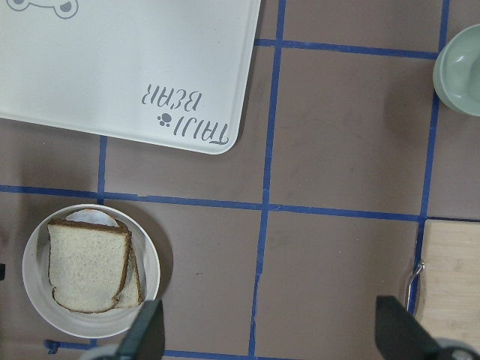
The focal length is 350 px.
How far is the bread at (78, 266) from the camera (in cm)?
47.4
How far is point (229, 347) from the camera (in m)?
0.539
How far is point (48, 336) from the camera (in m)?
0.543
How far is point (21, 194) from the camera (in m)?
0.523
